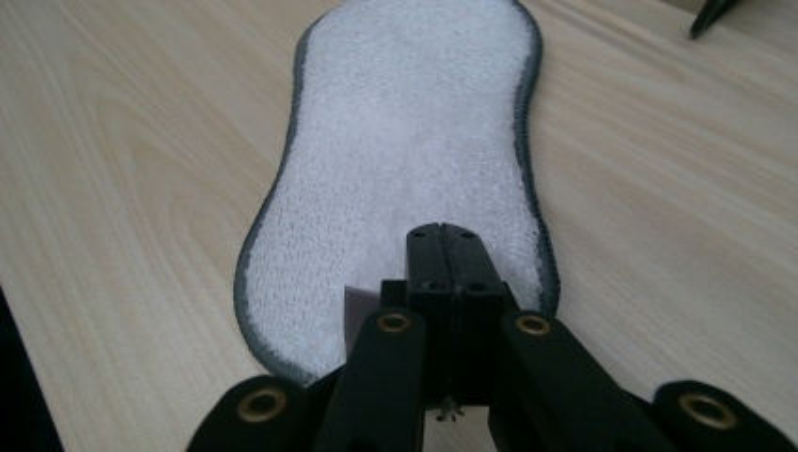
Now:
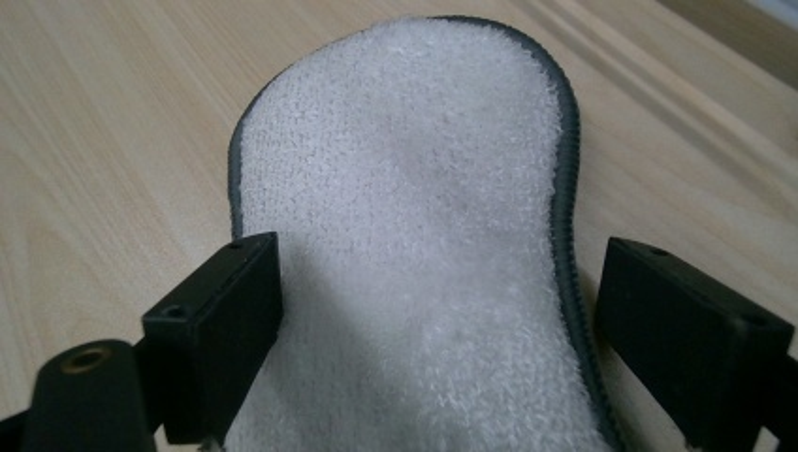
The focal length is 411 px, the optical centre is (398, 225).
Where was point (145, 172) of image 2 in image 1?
[220, 102]
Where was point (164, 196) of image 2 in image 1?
[236, 115]
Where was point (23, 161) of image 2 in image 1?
[126, 105]
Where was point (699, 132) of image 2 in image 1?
[618, 39]
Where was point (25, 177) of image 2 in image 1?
[128, 115]
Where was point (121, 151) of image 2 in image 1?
[200, 91]
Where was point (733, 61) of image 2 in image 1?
out of view
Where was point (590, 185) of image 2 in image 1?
[545, 77]
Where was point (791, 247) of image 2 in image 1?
[686, 98]
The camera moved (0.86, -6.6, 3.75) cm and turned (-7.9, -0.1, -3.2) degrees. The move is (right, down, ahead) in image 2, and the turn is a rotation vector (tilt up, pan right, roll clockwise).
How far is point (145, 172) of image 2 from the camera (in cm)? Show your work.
In image 1: (220, 102)
Lens distortion: small
Corrected for the turn = (220, 102) rotated by (7.9, 0.1, 3.2) degrees = (220, 27)
Parallax in y = 27 − 172 = -145 px
Pixels from centre = 27 − 225 = -198 px
Depth = (focal length × move down − pixels from centre × move ahead) ÷ parallax = (411 × (-6.6) − (-198) × 3.75) ÷ (-145) = (-2712.6 − (-742.5)) ÷ (-145) = -1970.1 ÷ (-145) = 13.6 cm
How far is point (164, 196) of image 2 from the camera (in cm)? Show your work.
In image 1: (236, 115)
Lens distortion: small
Corrected for the turn = (236, 115) rotated by (7.9, 0.1, 3.2) degrees = (237, 42)
Parallax in y = 42 − 196 = -154 px
Pixels from centre = 42 − 225 = -183 px
Depth = (focal length × move down − pixels from centre × move ahead) ÷ parallax = (411 × (-6.6) − (-183) × 3.75) ÷ (-154) = (-2712.6 − (-686.25)) ÷ (-154) = -2026.35 ÷ (-154) = 13.2 cm
